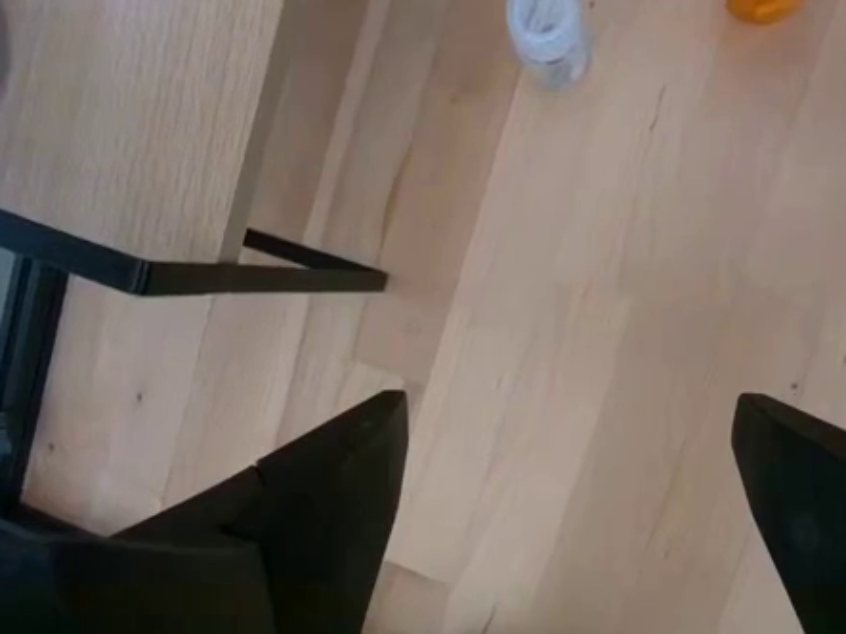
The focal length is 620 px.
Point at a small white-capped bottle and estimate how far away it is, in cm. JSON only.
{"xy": [541, 4], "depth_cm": 26.5}
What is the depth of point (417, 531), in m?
0.340
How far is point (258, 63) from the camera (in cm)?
19.6
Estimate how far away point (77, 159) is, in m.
0.208
